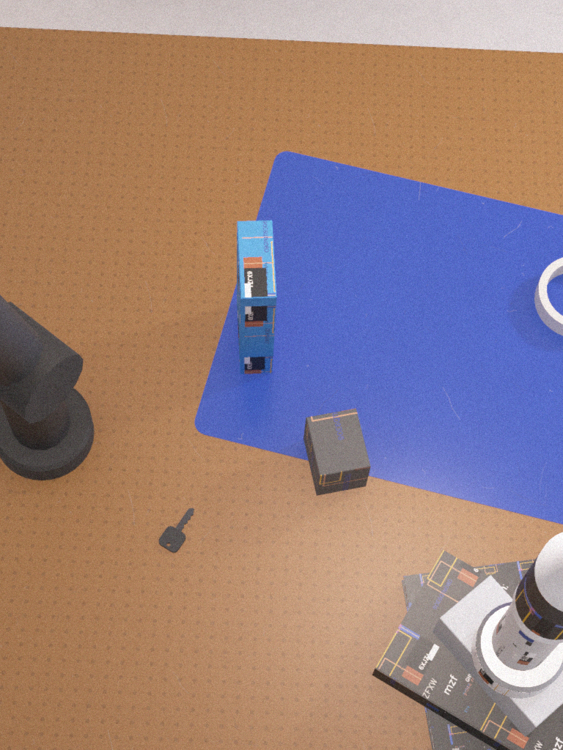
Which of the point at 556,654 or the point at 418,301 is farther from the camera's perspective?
the point at 418,301

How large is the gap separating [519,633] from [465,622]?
0.146m

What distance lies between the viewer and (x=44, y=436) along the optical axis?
1.416m

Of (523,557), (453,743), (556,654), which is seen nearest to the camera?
(556,654)

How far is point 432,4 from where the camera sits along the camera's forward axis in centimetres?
251.2

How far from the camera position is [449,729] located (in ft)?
4.460

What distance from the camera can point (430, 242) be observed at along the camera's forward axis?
160.5cm

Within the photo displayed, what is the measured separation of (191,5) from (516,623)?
5.351 ft

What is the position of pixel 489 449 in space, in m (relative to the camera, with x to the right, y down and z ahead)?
(0.225, 0.081, 1.500)

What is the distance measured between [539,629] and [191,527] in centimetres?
45.9

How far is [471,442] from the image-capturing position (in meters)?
1.503

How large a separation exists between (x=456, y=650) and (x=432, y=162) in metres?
0.608

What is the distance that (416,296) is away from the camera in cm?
157.5

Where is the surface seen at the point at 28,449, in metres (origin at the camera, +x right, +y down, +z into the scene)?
(-0.265, 0.078, 1.448)

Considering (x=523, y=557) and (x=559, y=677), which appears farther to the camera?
(x=523, y=557)

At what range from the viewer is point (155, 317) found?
1555 millimetres

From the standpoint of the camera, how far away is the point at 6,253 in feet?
5.193

